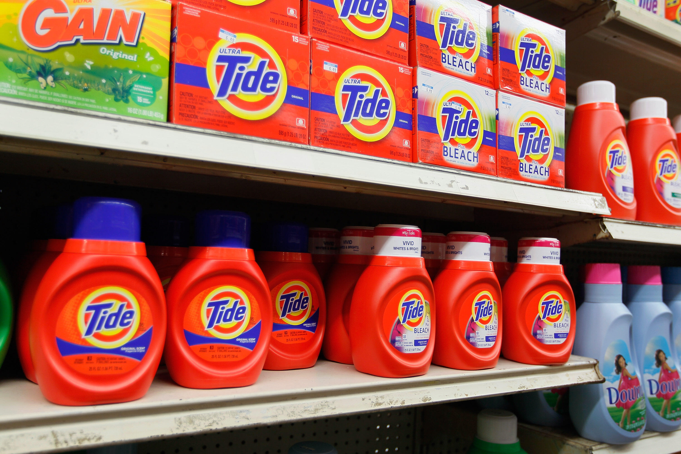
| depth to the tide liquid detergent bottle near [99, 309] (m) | 0.544 |
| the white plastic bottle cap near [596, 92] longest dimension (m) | 0.067 |
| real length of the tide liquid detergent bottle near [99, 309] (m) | 0.205 |
